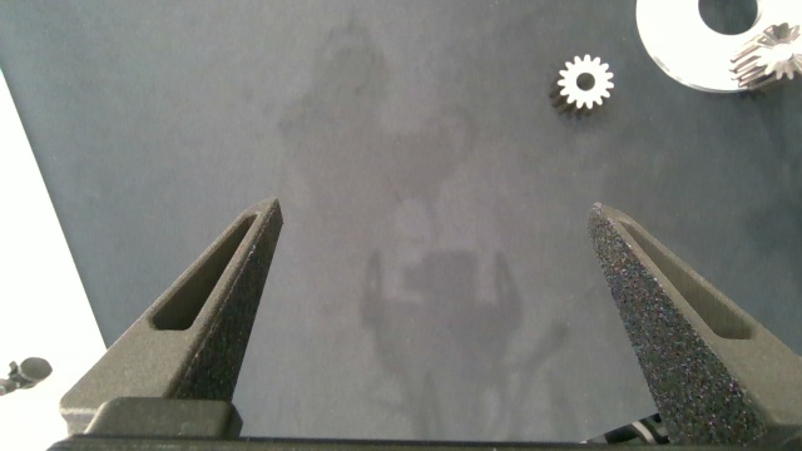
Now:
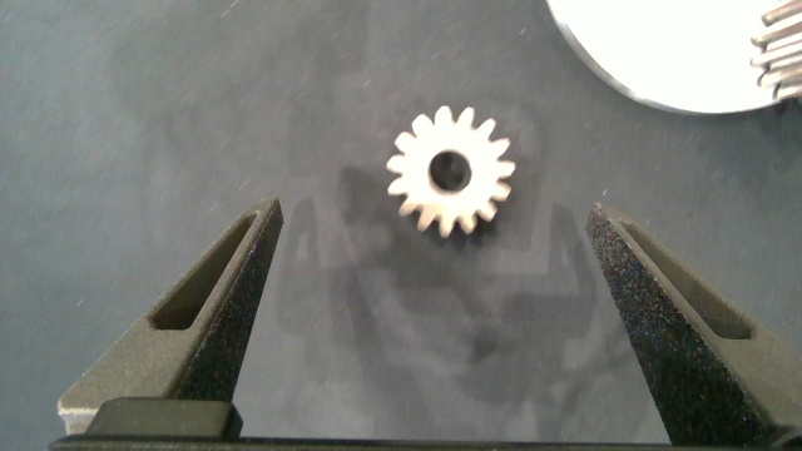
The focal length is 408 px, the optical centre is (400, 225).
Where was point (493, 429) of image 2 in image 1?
[572, 230]
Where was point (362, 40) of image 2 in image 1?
[551, 28]
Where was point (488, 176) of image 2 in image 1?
[602, 86]
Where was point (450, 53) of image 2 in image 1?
[589, 41]
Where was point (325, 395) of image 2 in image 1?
[490, 191]
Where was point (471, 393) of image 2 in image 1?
[565, 207]
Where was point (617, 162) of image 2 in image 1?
[659, 106]
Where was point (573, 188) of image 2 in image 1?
[635, 114]
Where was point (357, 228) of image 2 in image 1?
[528, 110]
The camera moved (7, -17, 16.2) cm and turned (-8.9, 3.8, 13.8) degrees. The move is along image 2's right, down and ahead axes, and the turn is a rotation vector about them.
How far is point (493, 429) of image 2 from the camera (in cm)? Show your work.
In image 1: (572, 230)
Lens distortion: small
With the camera's turn undone = (572, 230) rotated by (8.9, -3.8, -13.8) degrees = (533, 130)
Shift in y = 130 - 429 = -299 px
Pixels from centre = 130 - 225 = -95 px
Depth = (focal length × move down - pixels from centre × move ahead) / shift = (408 × (-17) - (-95) × 16.2) / (-299) = (-6936 - (-1539)) / (-299) = -5397 / (-299) = 18.1 cm
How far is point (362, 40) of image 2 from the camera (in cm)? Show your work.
In image 1: (551, 28)
Lens distortion: small
With the camera's turn undone = (551, 28) rotated by (8.9, -3.8, -13.8) degrees = (472, -83)
Shift in y = -83 - 40 = -123 px
Pixels from centre = -83 - 225 = -308 px
Depth = (focal length × move down - pixels from centre × move ahead) / shift = (408 × (-17) - (-308) × 16.2) / (-123) = (-6936 - (-4989.6)) / (-123) = -1946.4 / (-123) = 15.8 cm
